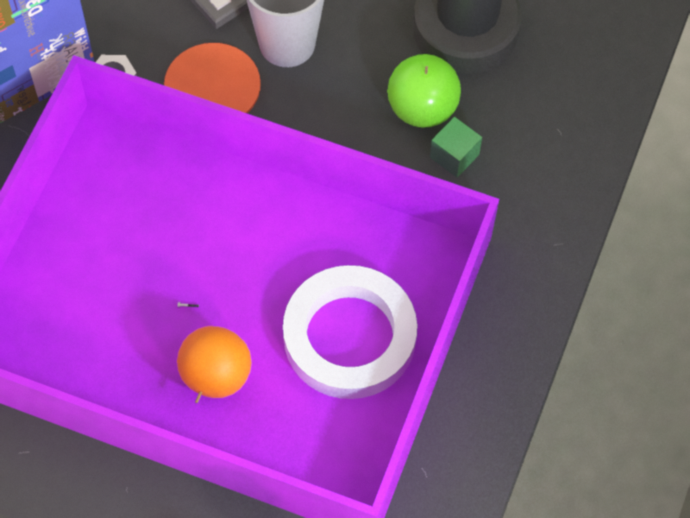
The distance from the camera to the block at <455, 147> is 1.5 m.
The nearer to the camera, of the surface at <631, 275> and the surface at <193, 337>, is the surface at <193, 337>.
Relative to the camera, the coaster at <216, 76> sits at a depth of 1.5 m.
